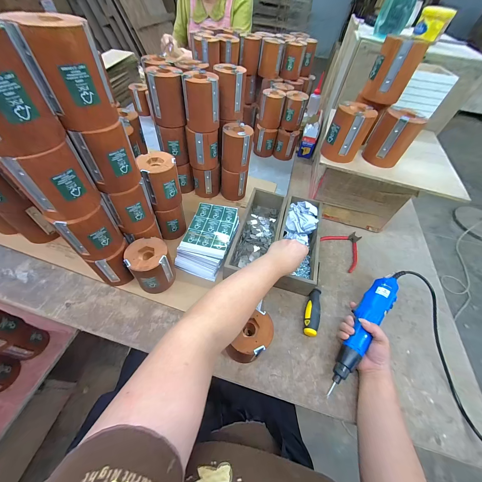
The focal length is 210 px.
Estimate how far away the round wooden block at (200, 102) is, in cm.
47.4
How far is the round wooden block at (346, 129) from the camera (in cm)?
45.4
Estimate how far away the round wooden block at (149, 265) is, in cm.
43.9
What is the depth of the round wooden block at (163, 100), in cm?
48.3
